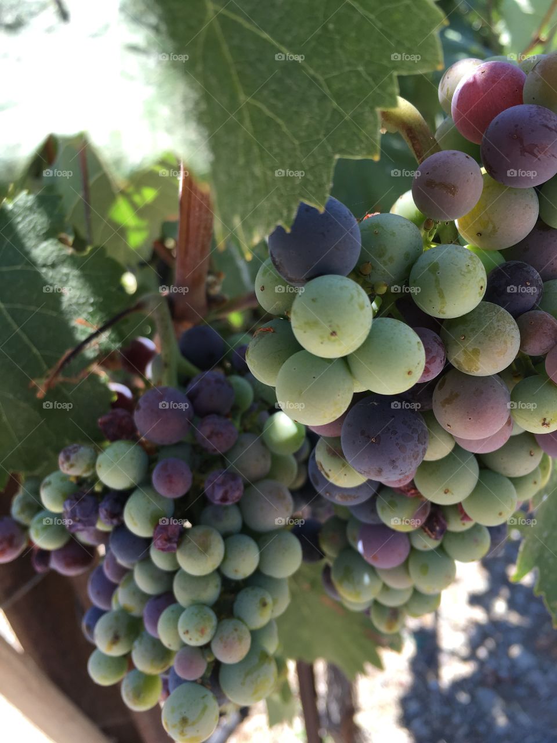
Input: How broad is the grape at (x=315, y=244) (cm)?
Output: About 1.4 centimetres
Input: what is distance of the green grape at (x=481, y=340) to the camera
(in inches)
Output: About 5.2 inches
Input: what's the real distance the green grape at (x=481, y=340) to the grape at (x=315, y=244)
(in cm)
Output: About 3.2 centimetres
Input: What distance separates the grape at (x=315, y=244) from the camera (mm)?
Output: About 121 millimetres
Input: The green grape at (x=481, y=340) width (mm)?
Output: About 12 millimetres
